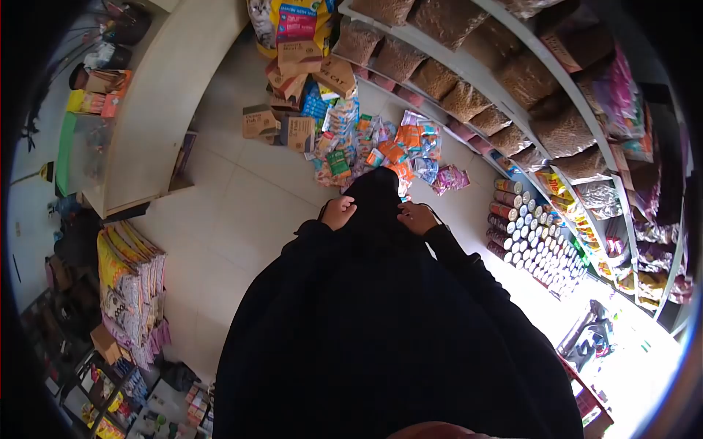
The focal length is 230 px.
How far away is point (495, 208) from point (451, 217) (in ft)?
0.95

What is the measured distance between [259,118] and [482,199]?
1.27 meters

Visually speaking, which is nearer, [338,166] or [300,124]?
[300,124]

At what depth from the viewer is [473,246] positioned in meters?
1.24

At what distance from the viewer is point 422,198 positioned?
1.19m

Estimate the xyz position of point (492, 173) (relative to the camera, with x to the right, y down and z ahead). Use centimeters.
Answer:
(81.3, -30.9, 113.0)

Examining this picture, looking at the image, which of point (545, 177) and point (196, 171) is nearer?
point (545, 177)

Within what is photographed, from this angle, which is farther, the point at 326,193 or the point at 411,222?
the point at 326,193

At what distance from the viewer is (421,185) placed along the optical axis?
1.16 meters

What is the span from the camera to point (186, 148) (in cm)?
98.5

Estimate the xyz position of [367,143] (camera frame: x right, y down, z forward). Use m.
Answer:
(0.063, -0.407, 1.058)

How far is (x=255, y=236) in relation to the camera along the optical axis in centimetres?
116.3

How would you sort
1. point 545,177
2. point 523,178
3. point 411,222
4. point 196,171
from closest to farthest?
point 411,222 < point 545,177 < point 523,178 < point 196,171

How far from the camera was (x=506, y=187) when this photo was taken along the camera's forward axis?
105.7 centimetres

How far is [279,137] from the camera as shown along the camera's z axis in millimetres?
989

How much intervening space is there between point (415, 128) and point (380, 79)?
0.32 metres

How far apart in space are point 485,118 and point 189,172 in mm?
1519

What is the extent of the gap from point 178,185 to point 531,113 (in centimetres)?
176.4

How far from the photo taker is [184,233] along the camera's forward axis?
111.1cm

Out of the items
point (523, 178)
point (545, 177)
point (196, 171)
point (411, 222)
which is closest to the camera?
point (411, 222)

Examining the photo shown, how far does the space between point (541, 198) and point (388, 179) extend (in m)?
0.94

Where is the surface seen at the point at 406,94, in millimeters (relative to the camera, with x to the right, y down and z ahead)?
(234, -600, 890)

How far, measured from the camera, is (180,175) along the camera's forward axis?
3.430ft
